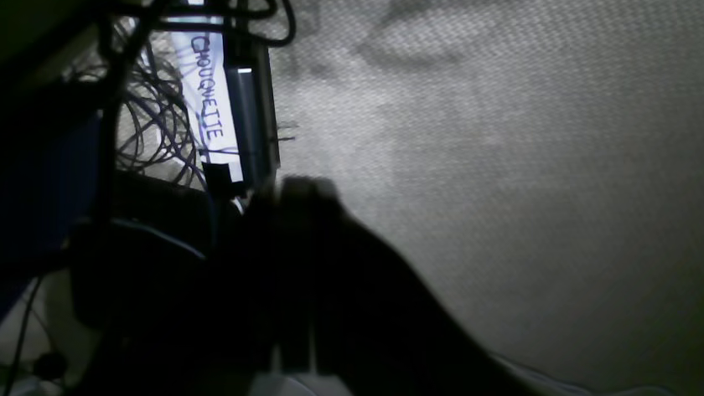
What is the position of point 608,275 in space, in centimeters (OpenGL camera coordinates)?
(45.1, -14.2, -85.8)

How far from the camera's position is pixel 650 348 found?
0.964 metres

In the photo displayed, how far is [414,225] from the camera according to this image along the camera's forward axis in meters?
0.783

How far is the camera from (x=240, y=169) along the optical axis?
0.672 metres

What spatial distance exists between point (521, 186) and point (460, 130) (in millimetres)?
143

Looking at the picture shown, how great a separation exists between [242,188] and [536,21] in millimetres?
455

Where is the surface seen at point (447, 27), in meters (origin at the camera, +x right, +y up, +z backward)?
(0.120, 0.219, -0.633)

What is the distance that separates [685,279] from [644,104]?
373 mm

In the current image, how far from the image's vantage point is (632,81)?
683 mm

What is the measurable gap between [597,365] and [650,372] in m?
0.119

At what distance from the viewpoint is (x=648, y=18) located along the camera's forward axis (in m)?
0.643

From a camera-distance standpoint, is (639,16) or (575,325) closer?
(639,16)

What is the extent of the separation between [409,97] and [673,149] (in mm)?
402

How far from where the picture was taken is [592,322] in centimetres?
91.8

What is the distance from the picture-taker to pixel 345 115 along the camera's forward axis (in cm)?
68.5

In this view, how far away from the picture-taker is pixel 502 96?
68.3cm

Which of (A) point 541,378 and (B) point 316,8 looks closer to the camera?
(B) point 316,8

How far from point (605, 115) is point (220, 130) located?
0.545 m

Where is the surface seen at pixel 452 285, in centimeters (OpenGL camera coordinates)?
(18.0, -16.1, -85.4)

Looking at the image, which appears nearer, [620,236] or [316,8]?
[316,8]

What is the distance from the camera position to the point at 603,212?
2.579 feet
